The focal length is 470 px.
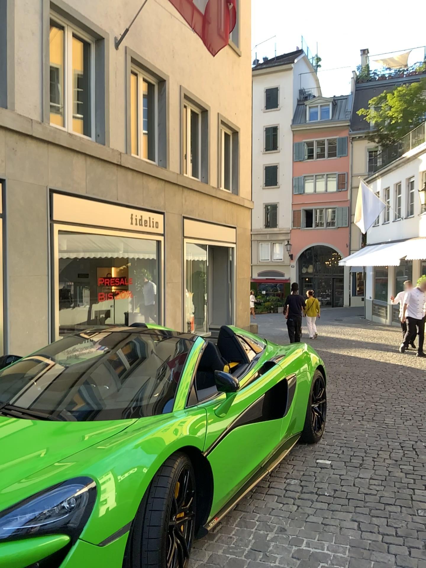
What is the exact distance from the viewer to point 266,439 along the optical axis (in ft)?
10.8

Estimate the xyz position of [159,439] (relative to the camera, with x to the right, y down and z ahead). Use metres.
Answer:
(-0.24, 0.73, 2.14)

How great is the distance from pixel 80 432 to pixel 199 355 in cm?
92

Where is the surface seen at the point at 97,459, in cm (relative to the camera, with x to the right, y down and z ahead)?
(-47, 75, 196)

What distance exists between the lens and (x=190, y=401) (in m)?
2.66

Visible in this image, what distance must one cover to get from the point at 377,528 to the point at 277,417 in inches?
40.1

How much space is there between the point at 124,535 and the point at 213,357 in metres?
1.21

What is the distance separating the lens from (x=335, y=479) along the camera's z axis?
3.52 m

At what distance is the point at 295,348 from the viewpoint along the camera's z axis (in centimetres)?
427

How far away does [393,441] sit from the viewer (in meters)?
4.44

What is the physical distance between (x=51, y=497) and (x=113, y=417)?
586 millimetres

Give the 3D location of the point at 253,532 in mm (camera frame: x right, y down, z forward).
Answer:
(237, 1478, 2744)

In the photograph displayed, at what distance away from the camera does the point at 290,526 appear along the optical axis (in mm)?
2812

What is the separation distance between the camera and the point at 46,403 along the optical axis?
97.8 inches

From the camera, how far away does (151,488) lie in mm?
2047

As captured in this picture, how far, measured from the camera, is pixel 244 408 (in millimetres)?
3021
